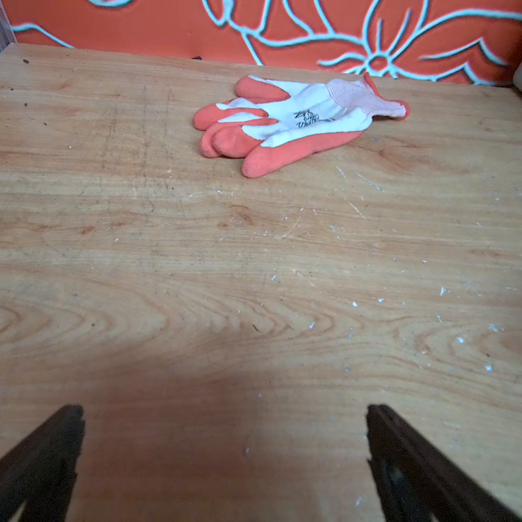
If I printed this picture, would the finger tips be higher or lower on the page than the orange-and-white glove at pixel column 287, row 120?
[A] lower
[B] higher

[A]

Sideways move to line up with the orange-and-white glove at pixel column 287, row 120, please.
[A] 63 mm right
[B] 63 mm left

[A]

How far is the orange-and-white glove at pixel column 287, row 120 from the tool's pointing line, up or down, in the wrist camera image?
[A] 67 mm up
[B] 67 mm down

[A]

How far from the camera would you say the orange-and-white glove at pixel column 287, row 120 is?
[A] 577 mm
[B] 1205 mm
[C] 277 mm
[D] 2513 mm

[C]

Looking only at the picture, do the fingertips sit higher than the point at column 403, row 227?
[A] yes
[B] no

[B]

